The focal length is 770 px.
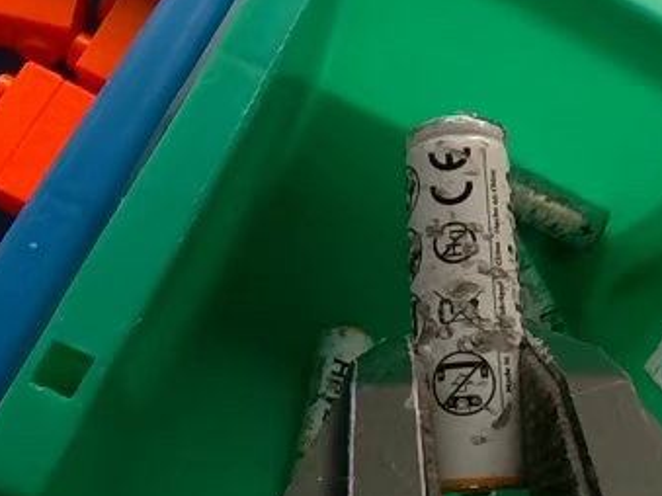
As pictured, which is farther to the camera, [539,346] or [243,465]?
[243,465]

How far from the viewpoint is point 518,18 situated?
17.5 cm

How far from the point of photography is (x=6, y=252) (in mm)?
127

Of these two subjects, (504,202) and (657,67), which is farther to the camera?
(657,67)

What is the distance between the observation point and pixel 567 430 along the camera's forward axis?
0.07 metres

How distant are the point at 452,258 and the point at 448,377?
0.02m

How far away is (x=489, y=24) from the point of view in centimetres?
17.9

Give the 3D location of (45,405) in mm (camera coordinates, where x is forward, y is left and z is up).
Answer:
(111, 40, -23)

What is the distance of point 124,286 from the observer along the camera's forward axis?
0.393 ft

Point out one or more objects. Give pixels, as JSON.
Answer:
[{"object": "green bin", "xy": [258, 325]}]

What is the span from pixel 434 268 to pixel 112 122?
0.219 ft

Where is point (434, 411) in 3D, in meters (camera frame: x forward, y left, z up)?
(0.094, -0.013, -0.020)

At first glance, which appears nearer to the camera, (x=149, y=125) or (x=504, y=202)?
(x=504, y=202)

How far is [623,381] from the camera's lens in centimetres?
7.6

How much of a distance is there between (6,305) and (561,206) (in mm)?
146

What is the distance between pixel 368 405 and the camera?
77 millimetres

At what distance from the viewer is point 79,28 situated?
7.87 inches
